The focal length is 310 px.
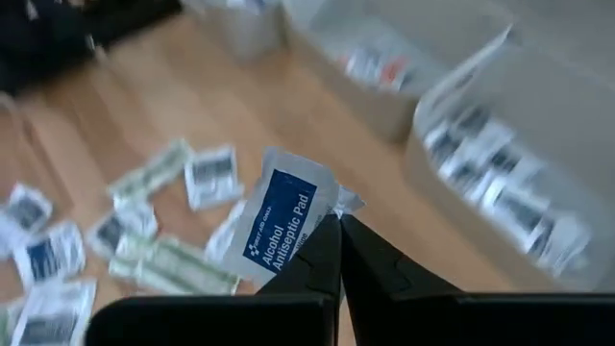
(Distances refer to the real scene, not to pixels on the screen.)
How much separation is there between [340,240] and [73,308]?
26.8 cm

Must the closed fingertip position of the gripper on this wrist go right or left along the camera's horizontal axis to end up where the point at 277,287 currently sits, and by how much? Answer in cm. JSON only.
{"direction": "left", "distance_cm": 1.8}

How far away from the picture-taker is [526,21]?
0.872 ft

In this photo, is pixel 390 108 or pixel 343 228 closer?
pixel 343 228

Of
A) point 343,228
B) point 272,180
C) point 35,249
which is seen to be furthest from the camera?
point 35,249

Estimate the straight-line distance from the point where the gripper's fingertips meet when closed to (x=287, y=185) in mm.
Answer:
26

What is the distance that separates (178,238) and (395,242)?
0.188 meters

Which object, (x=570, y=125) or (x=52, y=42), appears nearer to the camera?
(x=570, y=125)

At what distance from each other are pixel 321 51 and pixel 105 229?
254 millimetres

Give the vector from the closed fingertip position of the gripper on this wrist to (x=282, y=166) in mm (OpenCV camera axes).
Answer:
(-22, -21, 10)

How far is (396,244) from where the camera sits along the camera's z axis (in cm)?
26.7

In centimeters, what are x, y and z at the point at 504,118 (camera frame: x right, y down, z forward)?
(19.0, -5.3, 31.0)

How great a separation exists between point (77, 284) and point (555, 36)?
443mm

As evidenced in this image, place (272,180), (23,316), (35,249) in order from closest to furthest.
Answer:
(272,180) → (23,316) → (35,249)

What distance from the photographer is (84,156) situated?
12.17 inches

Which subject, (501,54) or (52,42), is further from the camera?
(52,42)

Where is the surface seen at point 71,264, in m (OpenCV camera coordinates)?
(-0.203, 0.078, 0.259)

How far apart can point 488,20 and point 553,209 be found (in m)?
0.180

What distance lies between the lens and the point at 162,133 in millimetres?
322

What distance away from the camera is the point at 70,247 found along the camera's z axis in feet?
0.873

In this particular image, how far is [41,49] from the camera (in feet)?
1.105

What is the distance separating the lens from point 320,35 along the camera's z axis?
377 millimetres

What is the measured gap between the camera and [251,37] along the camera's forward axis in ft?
1.108

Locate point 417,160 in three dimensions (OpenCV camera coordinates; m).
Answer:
(0.084, -0.009, 0.252)

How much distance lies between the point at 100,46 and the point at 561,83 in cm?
47.8

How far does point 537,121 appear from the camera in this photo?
11.35 inches

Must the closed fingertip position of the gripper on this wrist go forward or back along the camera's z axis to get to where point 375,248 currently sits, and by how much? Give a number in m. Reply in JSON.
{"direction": "back", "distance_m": 0.031}
